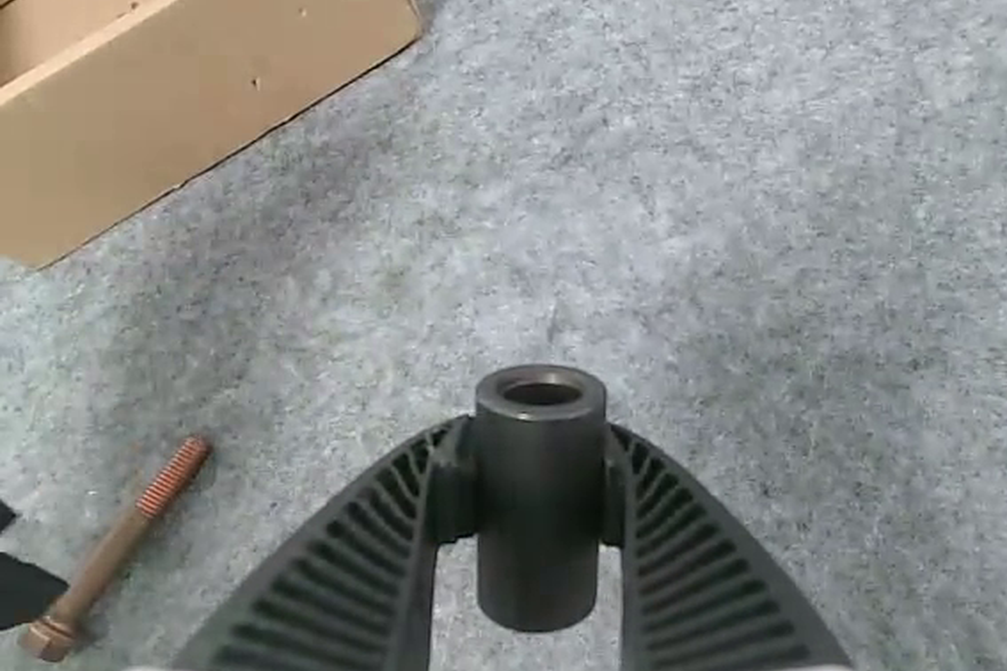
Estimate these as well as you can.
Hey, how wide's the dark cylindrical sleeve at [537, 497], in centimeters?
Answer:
1.9 centimeters
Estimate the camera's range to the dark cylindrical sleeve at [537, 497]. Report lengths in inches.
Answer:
4.7 inches
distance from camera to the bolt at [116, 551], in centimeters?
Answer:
24.8 centimeters
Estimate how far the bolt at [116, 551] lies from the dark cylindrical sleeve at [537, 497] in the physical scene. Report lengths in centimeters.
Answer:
19.4 centimeters
